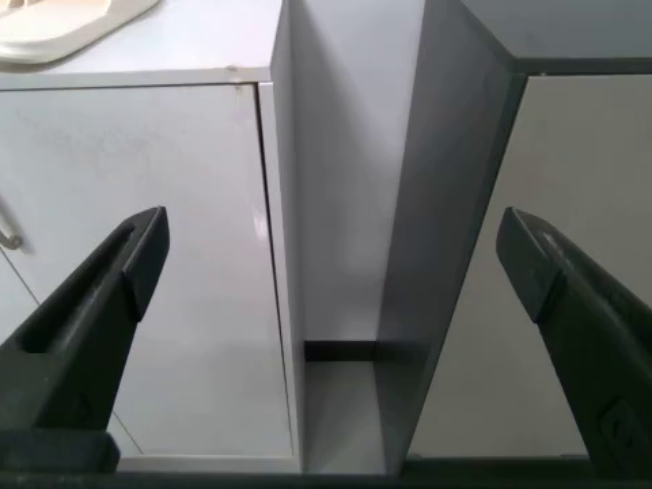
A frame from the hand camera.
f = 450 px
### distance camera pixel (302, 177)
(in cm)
The depth is 71.4 cm.

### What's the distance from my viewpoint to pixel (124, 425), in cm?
It's roughly 72.2 cm from the lens.

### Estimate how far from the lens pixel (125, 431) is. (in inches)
28.8 in or so.

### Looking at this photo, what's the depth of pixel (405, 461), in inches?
I'd estimate 29.9 in.

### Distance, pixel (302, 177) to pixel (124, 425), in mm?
Best guess: 506 mm.

